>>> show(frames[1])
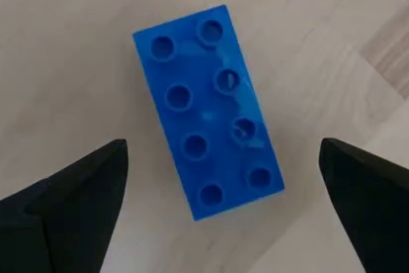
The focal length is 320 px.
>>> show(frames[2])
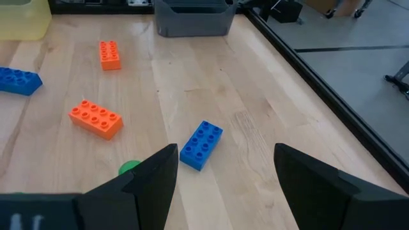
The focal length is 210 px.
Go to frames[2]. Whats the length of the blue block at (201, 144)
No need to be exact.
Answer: Best guess, 0.06 meters.
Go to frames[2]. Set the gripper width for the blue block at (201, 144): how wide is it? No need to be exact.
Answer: Somewhere near 0.03 meters.
